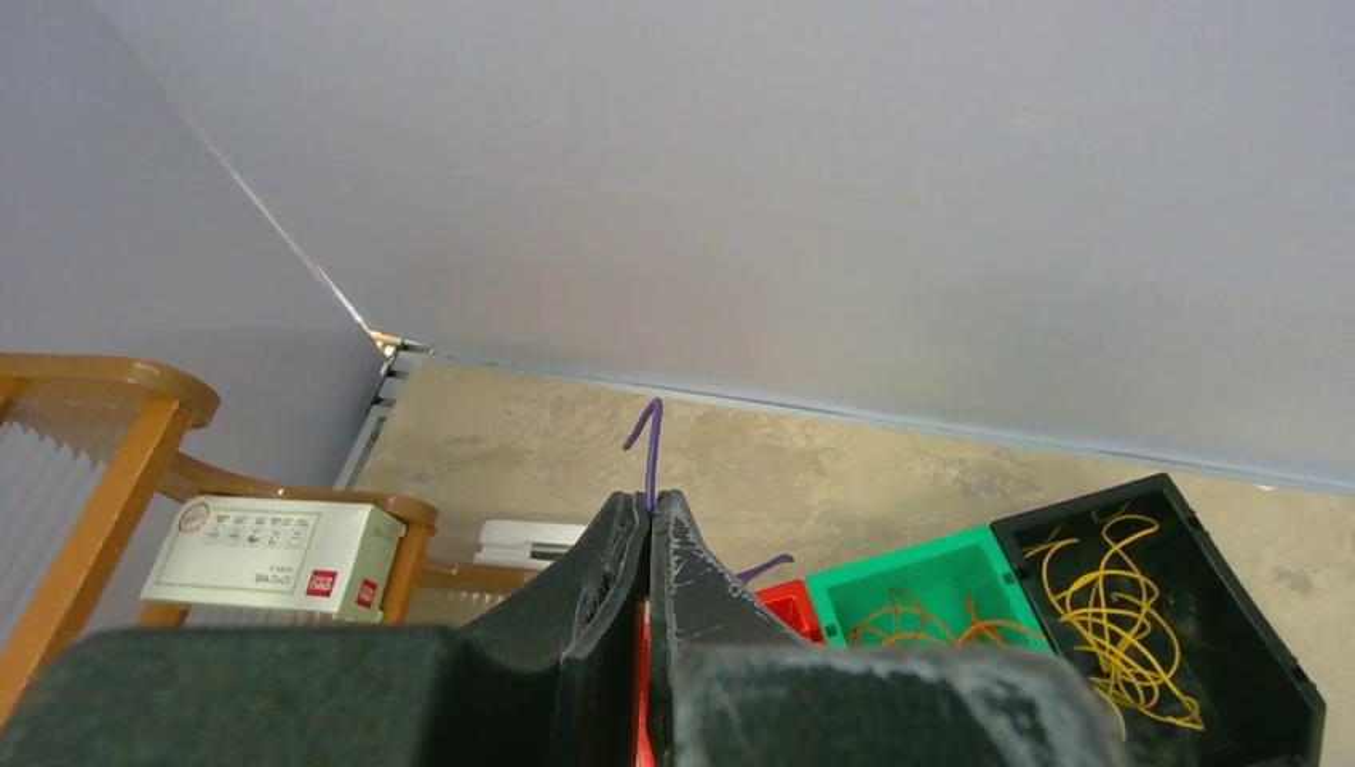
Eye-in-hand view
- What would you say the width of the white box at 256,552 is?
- roughly 5.4 cm
